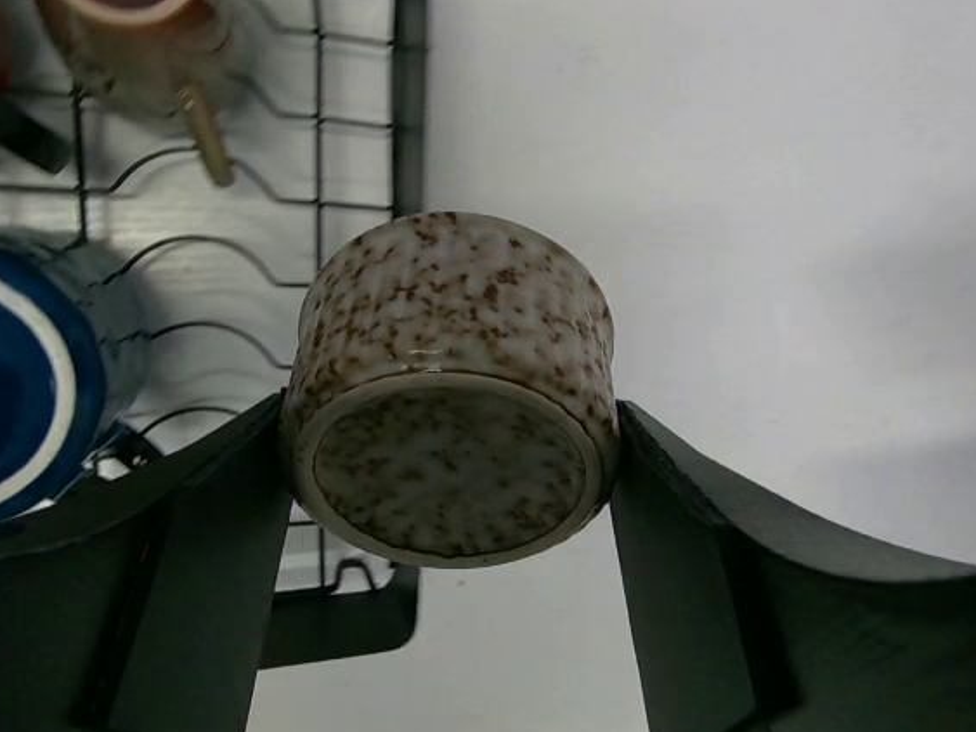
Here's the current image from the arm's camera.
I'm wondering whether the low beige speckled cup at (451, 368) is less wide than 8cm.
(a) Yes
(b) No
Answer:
a
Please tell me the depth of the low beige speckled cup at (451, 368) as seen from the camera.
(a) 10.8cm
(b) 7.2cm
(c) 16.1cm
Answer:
a
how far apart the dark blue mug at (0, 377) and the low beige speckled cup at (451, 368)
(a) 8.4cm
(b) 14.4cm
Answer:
b
